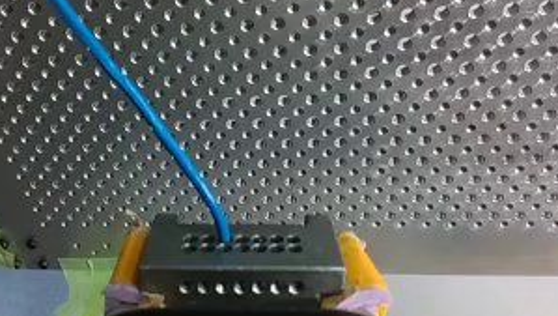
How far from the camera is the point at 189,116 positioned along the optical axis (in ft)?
1.373

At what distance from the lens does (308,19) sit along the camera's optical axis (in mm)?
366

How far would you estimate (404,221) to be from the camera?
0.480m

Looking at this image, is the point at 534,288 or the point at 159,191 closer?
the point at 159,191

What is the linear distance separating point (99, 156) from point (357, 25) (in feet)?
0.751

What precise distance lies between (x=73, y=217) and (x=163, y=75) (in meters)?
0.188

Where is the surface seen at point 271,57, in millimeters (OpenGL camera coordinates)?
(-5, 68, -381)

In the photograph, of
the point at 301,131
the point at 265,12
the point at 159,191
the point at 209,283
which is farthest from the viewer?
the point at 159,191

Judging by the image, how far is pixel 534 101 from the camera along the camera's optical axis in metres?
0.400

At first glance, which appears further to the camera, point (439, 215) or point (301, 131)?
point (439, 215)

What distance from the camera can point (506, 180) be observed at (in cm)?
44.5

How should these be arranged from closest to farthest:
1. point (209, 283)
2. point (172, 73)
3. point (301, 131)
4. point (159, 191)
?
point (209, 283) → point (172, 73) → point (301, 131) → point (159, 191)

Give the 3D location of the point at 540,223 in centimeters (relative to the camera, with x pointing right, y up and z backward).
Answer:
(21.0, -5.3, -47.2)

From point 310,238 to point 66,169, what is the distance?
1.257ft

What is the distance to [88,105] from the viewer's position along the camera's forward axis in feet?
1.358

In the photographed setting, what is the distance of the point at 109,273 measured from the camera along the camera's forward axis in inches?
21.60

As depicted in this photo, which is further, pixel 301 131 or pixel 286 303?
pixel 301 131

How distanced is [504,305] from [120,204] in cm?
51.7

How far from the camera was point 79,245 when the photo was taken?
1.728ft

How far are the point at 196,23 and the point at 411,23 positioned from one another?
136 millimetres

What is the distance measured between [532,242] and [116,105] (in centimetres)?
35.7

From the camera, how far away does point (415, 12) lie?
1.171ft

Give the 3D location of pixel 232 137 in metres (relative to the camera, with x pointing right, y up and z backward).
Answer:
(-0.036, 0.016, -0.428)
